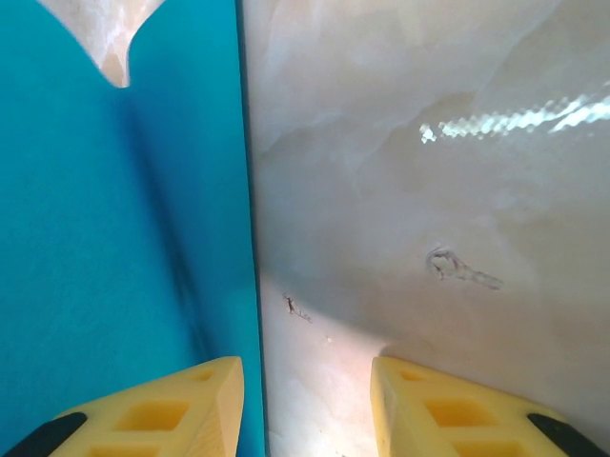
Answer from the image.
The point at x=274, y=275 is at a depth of 0.113m.
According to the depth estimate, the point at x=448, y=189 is 0.067m from the camera.
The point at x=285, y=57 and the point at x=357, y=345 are 0.072m apart.
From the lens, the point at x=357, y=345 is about 0.095m away.
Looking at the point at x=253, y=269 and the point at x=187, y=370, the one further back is the point at x=253, y=269.
